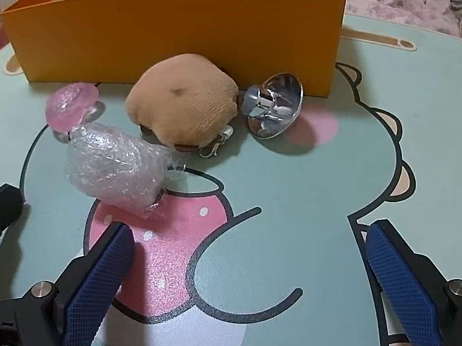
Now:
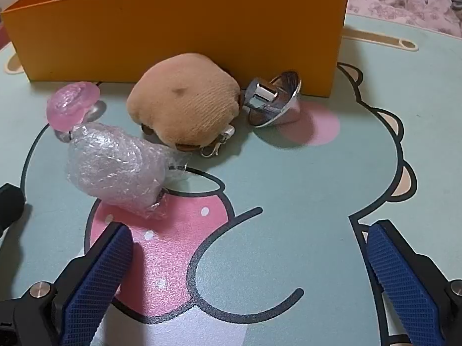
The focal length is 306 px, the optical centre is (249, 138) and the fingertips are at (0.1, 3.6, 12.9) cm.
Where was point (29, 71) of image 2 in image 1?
[27, 72]
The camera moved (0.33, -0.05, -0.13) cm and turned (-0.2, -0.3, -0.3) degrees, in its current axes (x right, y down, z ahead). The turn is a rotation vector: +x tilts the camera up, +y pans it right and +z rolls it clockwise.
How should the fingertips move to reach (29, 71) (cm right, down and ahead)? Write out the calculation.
In image 1: (27, 72)
Lens distortion: too large to triangulate
Depth ≈ 19.3 cm
Right of the camera ≈ -17.6 cm
Down from the camera ≈ -5.3 cm
From the fingertips = (right, down, depth) − fingertips = (-17.6, -5.3, 19.3) − (0.1, 3.6, 12.9) = (-17.7, -8.9, 6.4) cm
Between the fingers? no
